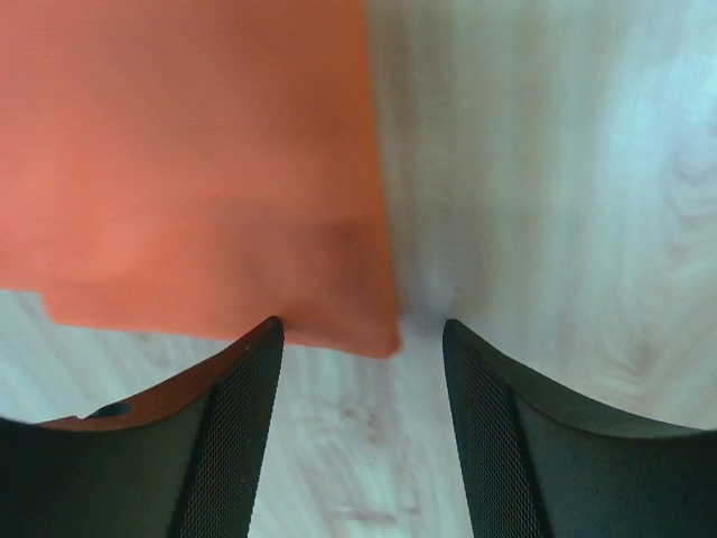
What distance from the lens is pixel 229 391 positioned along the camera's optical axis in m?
0.091

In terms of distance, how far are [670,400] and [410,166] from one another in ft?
0.378

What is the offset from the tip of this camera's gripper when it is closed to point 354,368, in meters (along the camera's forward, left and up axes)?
(0.026, 0.003, -0.018)

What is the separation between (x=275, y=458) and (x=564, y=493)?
20.3 cm

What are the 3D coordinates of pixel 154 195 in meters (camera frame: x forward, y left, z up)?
(0.147, 0.072, 0.026)

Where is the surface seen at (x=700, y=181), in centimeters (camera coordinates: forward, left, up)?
(10.3, -8.0, 2.2)

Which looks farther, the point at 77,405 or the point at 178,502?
the point at 77,405

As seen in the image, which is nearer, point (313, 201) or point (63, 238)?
point (313, 201)

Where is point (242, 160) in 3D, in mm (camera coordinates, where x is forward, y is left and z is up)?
(132, 37, 34)

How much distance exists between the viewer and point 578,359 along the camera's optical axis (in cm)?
14.3

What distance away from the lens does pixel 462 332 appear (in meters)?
0.132

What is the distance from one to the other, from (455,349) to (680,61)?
0.089 meters

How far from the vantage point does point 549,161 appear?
0.361 ft

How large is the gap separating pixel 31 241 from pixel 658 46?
21.6 cm

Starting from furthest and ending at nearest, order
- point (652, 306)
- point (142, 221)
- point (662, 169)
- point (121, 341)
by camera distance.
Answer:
point (121, 341) > point (142, 221) > point (652, 306) > point (662, 169)

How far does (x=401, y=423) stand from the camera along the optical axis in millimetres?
187

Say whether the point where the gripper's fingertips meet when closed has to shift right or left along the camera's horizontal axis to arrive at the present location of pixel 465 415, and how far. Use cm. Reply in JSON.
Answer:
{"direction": "right", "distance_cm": 2.8}

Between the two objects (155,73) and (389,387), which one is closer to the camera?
(155,73)

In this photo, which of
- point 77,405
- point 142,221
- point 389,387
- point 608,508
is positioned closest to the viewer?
point 608,508

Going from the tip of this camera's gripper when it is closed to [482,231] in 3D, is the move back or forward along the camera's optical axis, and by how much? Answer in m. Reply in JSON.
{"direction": "back", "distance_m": 0.023}

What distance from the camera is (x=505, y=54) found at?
99 mm

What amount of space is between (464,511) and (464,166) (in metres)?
0.178

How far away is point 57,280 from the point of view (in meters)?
0.183

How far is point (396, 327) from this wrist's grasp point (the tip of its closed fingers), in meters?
0.013

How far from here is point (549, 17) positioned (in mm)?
93

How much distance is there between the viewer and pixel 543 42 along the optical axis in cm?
9.6

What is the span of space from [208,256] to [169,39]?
68 mm
